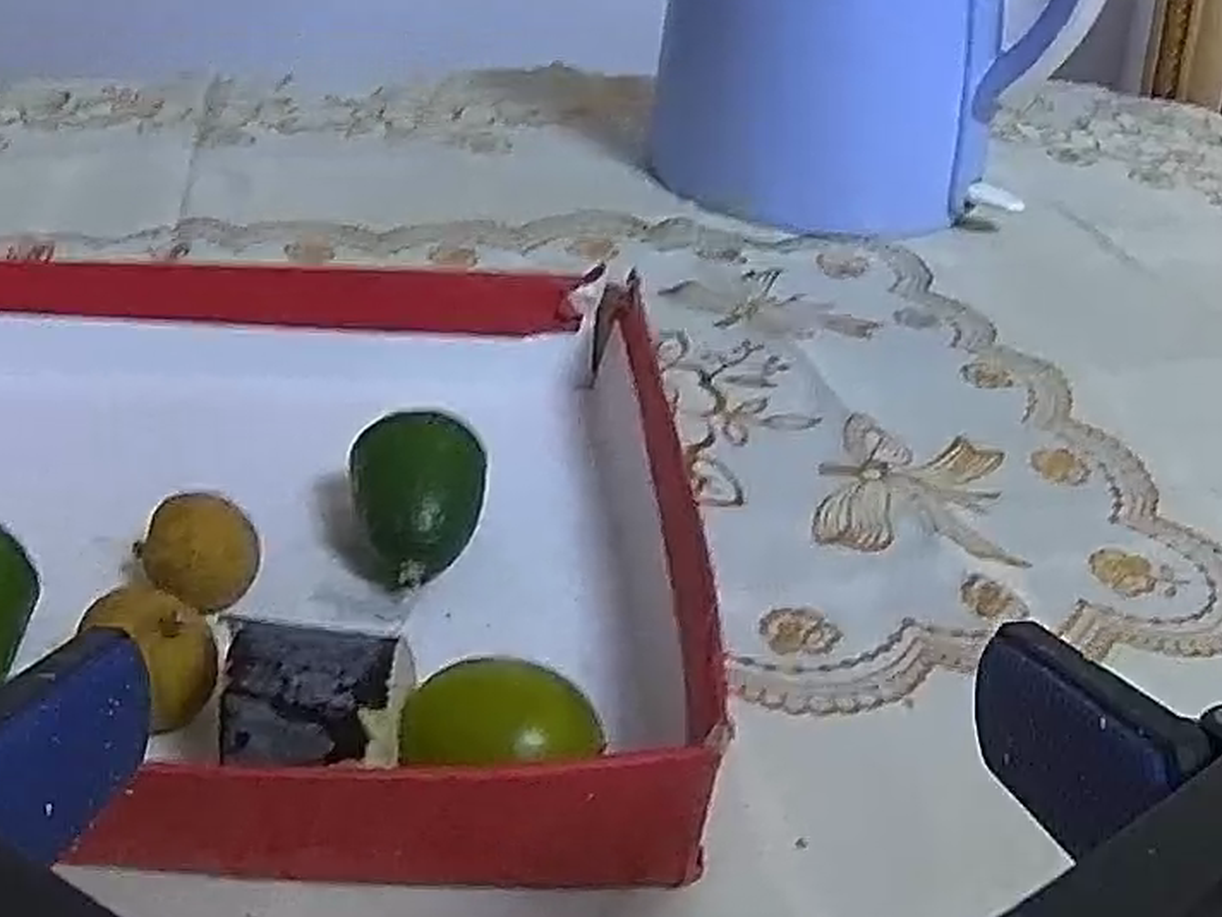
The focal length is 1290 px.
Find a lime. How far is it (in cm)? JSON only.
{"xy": [500, 713], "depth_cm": 20.6}
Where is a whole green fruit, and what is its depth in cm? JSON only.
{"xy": [417, 493], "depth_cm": 27.7}
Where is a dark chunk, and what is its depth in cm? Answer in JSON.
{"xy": [313, 689], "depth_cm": 20.4}
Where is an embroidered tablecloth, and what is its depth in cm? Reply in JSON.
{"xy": [1179, 493], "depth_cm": 34.5}
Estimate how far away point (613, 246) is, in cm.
48.1
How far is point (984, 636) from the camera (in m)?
0.279
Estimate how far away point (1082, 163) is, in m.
0.655
